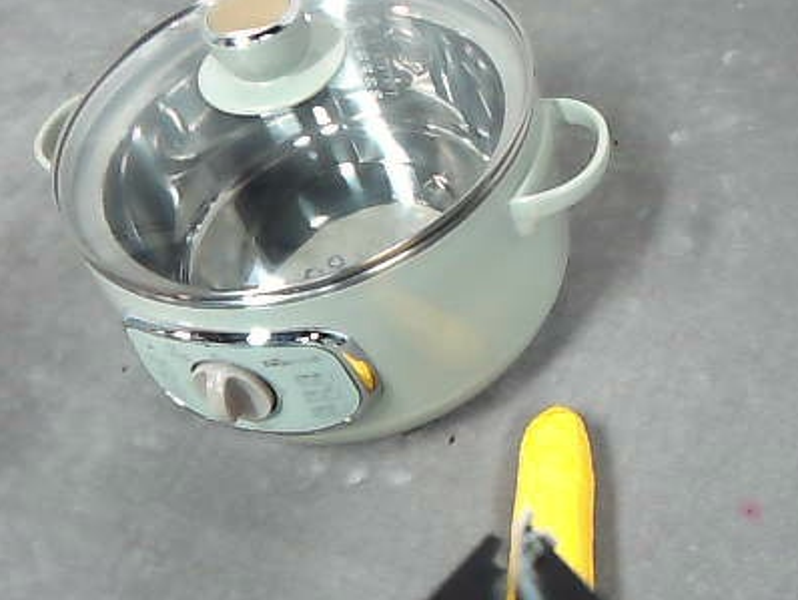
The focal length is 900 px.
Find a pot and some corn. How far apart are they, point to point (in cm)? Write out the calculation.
Pot: pixel (450, 330), depth: about 41.8 cm
Corn: pixel (558, 482), depth: about 41.8 cm
Offset in the image plane: about 8.7 cm
Depth offset = 41.8 - 41.8 = 0.0 cm
Distance = sqrt(offset in the image plane^2 + depth offset^2) = sqrt(8.7^2 + 0.0^2) = 8.7 cm
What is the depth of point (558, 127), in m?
0.436
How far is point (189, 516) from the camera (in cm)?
47.8
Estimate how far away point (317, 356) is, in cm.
39.2
